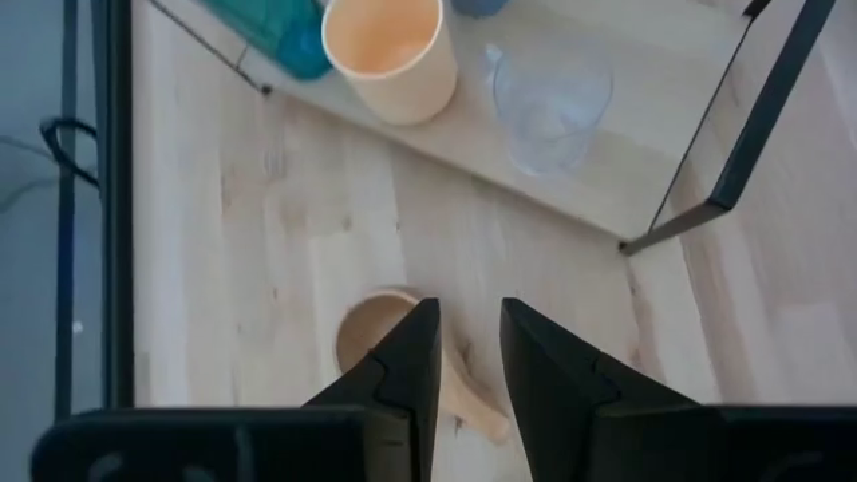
Is the shelf board near (671, 39) most distant from the right or left edge of the photo? -> left
Which of the gripper's sides, right or left, faces away from the mug near (384, 35) from the wrist camera's view? -> right
